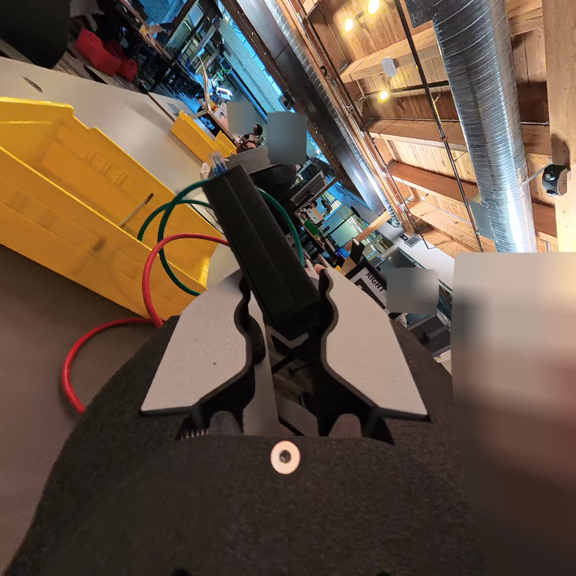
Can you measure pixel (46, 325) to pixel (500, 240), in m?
Straight line: 4.321 m.
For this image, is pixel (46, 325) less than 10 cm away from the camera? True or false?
False.
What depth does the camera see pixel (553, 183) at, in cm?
Depth: 220.1 cm.
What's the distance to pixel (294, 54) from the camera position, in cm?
487.1 cm, roughly.
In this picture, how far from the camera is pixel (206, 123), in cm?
That's 353.0 cm.
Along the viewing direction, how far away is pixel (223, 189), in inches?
Looks like 4.8 in.
